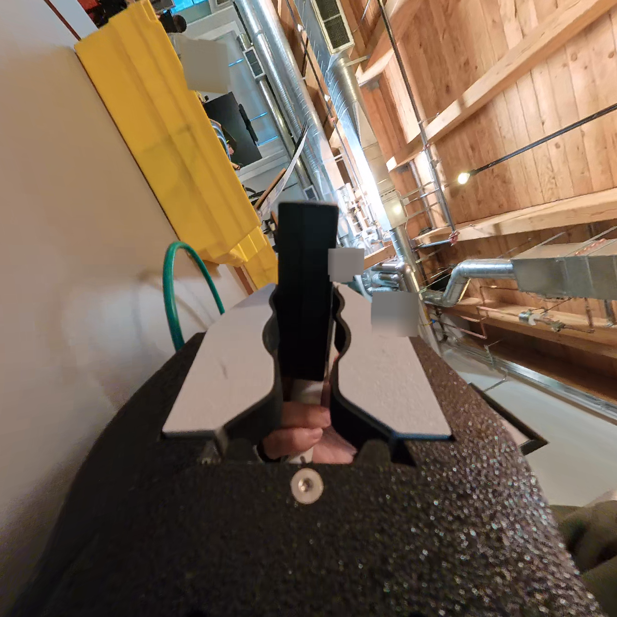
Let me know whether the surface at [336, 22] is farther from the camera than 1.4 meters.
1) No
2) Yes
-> 2)
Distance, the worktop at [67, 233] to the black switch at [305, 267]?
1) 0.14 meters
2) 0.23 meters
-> 1)
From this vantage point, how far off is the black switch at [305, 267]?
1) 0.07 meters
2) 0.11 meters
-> 2)
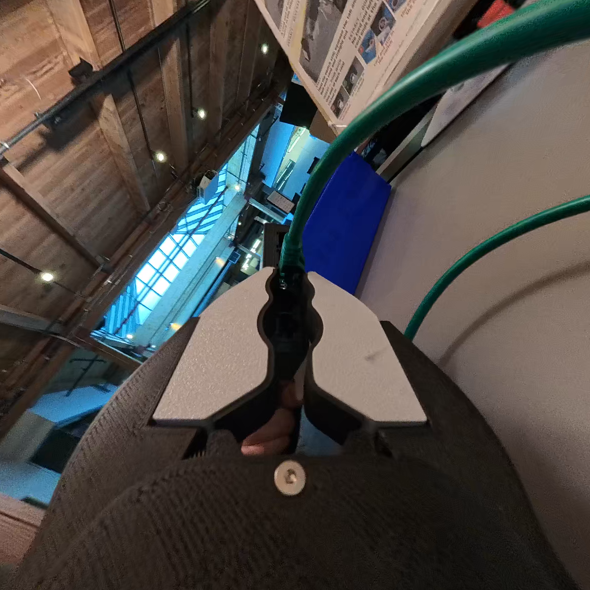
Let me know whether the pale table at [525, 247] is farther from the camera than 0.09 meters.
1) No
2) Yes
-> 2)
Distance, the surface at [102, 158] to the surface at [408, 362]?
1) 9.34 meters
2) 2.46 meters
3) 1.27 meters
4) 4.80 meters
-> 4)
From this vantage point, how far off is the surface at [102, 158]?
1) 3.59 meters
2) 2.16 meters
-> 1)
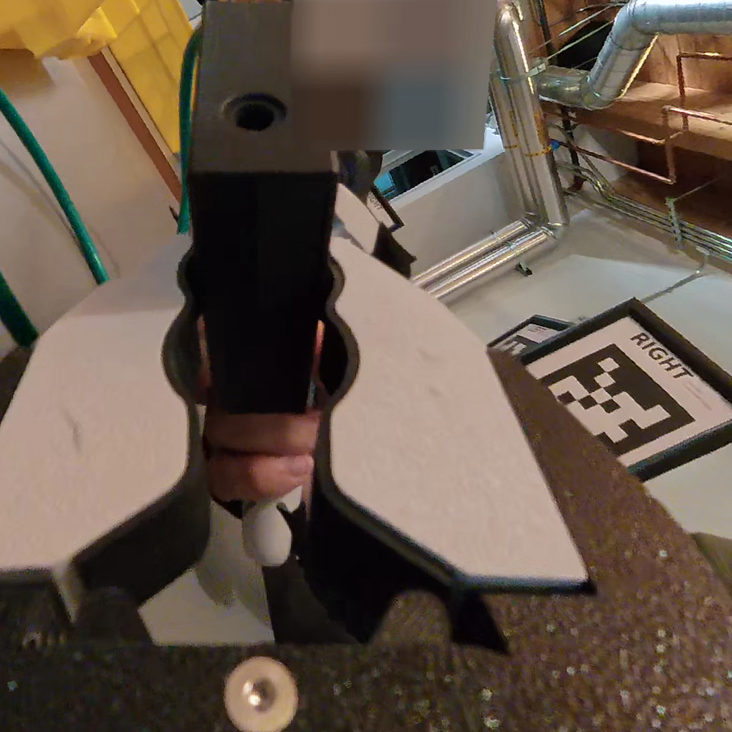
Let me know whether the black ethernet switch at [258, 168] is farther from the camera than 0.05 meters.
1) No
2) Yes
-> 2)
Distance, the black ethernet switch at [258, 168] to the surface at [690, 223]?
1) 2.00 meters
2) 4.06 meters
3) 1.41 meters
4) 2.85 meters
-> 2)
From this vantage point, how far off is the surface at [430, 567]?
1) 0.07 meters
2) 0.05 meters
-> 1)
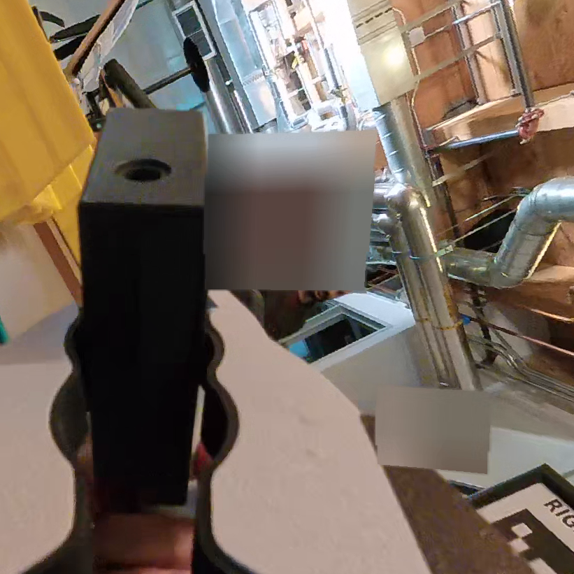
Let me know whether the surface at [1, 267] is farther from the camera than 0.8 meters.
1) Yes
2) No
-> 2)
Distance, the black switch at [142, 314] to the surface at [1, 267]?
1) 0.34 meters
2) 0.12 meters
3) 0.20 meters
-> 1)
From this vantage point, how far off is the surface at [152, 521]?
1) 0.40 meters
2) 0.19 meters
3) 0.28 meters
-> 2)
